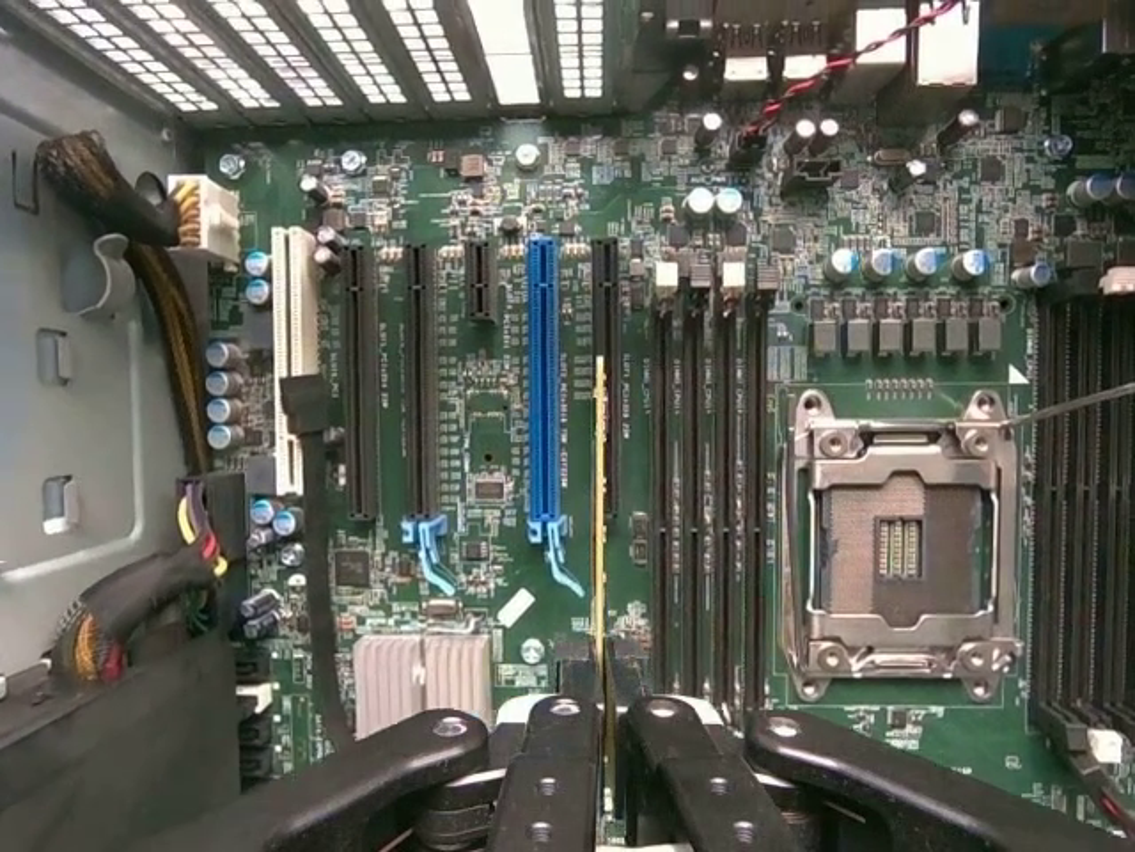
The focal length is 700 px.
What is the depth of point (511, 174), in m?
0.231
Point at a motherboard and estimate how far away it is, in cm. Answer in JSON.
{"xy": [676, 403], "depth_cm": 23.0}
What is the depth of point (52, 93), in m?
0.180
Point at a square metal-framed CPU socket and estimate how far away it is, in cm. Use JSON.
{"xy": [900, 513], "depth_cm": 22.7}
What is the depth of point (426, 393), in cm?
22.6
